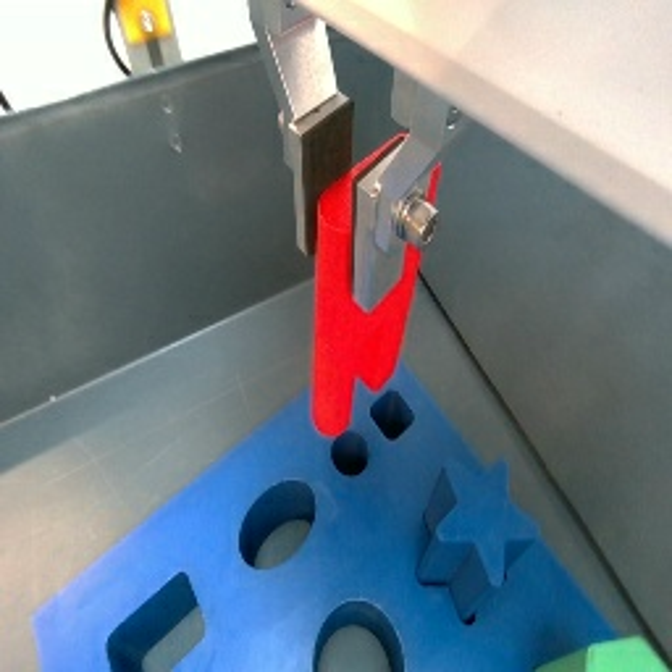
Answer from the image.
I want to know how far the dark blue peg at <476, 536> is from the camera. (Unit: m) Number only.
0.171
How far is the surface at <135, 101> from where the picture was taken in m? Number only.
0.264
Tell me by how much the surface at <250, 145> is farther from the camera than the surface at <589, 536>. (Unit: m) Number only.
0.042
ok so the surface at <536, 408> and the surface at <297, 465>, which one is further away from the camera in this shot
surface at <536, 408>
